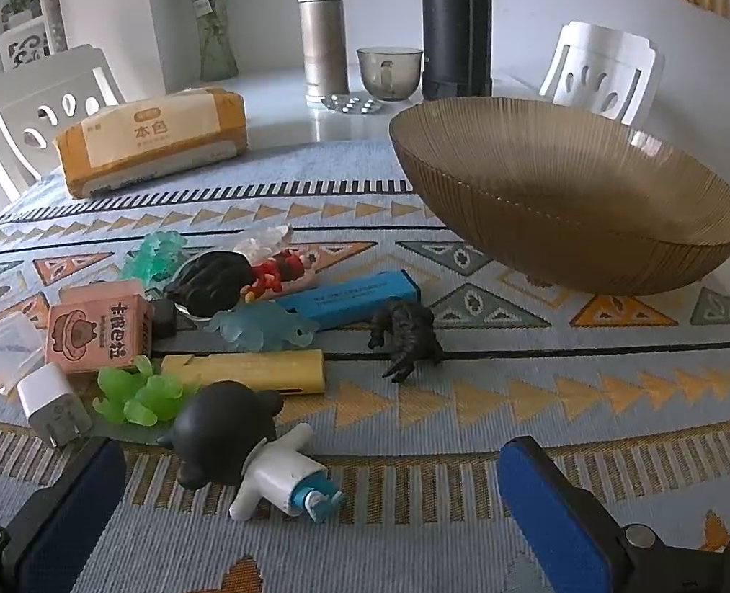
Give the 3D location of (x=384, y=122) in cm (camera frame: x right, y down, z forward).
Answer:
(2.9, -22.2, 54.1)

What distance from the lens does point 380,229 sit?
31.5cm

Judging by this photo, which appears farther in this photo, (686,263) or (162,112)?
(162,112)

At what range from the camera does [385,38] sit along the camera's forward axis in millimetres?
921

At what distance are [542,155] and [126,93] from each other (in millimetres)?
893

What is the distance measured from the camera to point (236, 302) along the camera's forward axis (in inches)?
7.93

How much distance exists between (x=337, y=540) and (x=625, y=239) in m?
0.174

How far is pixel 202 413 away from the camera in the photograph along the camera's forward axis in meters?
0.147

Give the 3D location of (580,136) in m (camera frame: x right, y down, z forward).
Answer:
(0.195, -0.141, 0.345)

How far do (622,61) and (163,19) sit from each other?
0.922 m

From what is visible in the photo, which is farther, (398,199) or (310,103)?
(310,103)

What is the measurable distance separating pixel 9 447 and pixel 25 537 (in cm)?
15.8

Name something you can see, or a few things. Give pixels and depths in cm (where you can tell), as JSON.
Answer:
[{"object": "dark dinosaur toy", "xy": [405, 339], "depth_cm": 19.6}, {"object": "blue box", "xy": [351, 296], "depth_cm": 23.3}, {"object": "black-headed figurine", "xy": [243, 440], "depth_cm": 14.5}, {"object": "yellow bar", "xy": [257, 372], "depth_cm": 19.1}, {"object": "large brown glass bowl", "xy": [567, 206]}]

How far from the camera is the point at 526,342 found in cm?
22.2

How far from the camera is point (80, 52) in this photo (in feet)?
2.167

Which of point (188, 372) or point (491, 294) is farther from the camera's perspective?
point (491, 294)

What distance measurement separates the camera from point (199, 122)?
0.392 m

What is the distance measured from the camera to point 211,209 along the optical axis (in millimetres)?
345
